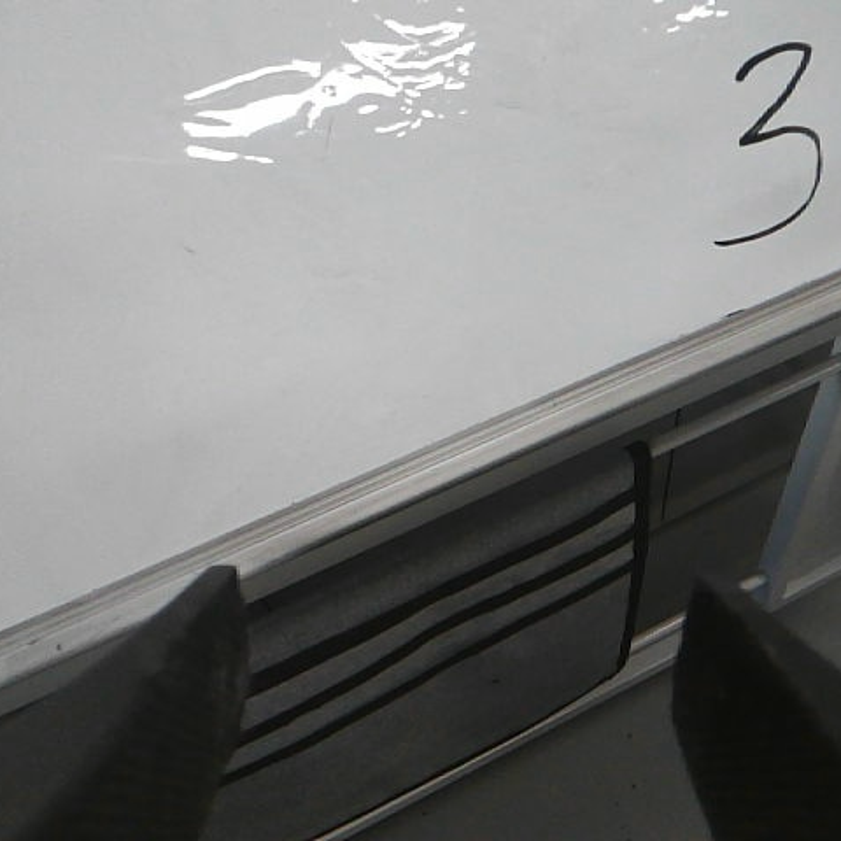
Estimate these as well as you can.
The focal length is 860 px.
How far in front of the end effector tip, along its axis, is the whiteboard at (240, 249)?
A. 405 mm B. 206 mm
B. 206 mm
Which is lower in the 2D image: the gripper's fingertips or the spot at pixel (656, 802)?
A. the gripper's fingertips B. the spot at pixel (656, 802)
B. the spot at pixel (656, 802)
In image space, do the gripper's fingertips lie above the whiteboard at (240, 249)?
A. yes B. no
B. no
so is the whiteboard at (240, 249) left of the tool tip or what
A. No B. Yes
B. Yes
